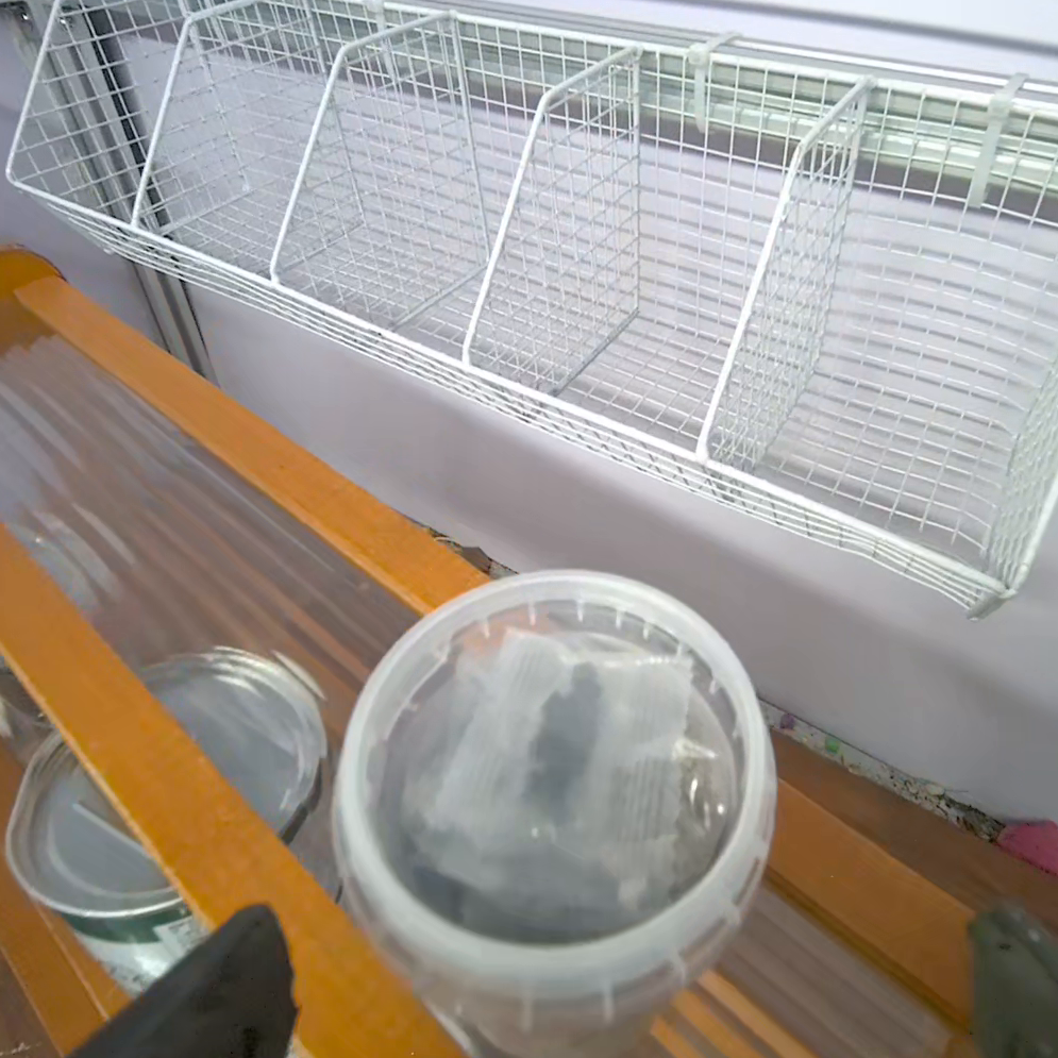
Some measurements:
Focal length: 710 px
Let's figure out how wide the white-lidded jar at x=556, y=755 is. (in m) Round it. 0.07 meters.
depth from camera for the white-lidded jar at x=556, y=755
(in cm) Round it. 11 centimeters.
